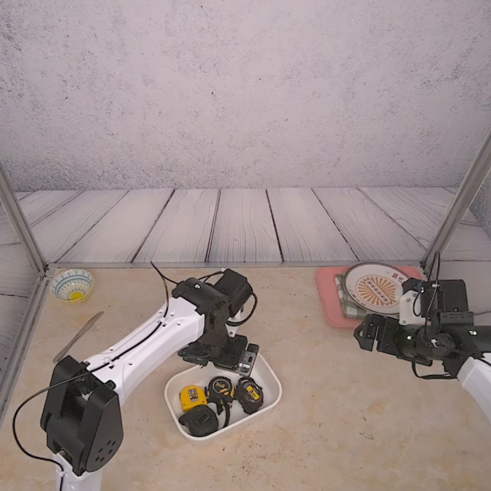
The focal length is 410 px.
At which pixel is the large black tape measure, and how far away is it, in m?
(202, 420), 0.879 m
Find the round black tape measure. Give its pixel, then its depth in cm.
(221, 390), 93.0 cm
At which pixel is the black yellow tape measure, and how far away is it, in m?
(249, 396), 0.918 m
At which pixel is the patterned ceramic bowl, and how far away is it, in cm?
(70, 285), 116.4 cm
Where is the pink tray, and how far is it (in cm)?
(327, 296), 115.3 cm
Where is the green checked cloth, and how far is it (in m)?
(349, 310), 1.106 m
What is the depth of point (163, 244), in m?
1.229
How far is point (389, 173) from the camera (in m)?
1.051
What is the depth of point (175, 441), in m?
0.889
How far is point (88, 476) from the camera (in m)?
0.554
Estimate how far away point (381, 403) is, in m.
0.946
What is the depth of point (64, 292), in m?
1.158
